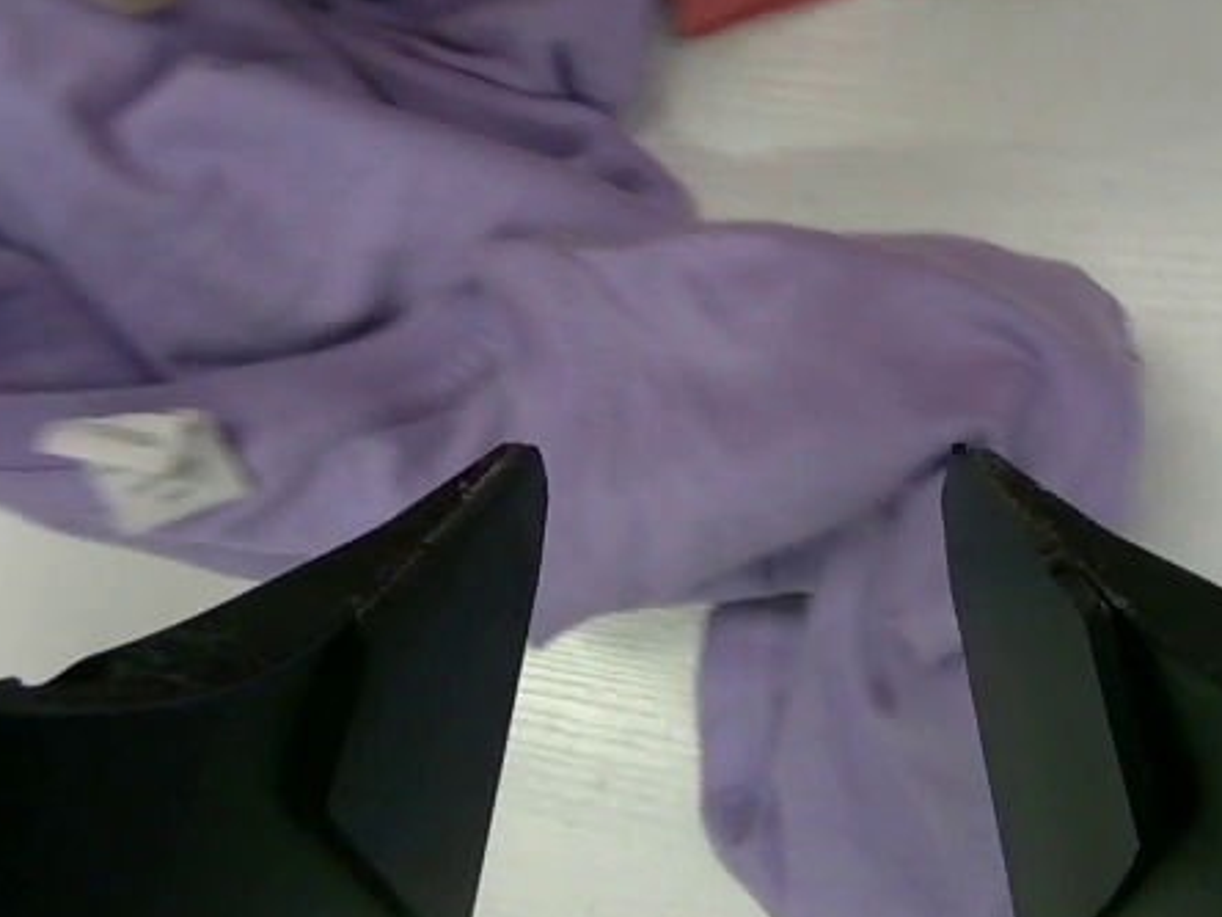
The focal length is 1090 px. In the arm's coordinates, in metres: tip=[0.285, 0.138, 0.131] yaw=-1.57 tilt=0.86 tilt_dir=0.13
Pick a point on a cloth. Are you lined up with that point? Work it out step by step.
Cloth: at (342, 210)
Going straight down, the gripper lands at: (803, 415)
Error right in the picture ≈ -0.115 m
Error up in the picture ≈ 0.046 m
Picture right, in the arm's axes = (cos(yaw), sin(yaw)) = (cos(-1.57), sin(-1.57)) = (0.001, -1.000)
Picture up, in the arm's axes = (-sin(yaw), cos(yaw)) = (1.000, 0.001)
Move = error right × picture right + error up × picture up = -0.115 × (0.001, -1.000) + 0.046 × (1.000, 0.001) = (0.046, 0.115) m
Target = tip + move = (0.285, 0.138) + (0.046, 0.115) = (0.331, 0.253) m
Length of the move = √(0.046² + 0.115²) = 0.124 m
Lined up (within 0.02 m)? 0.124 ≥ 0.02, so no
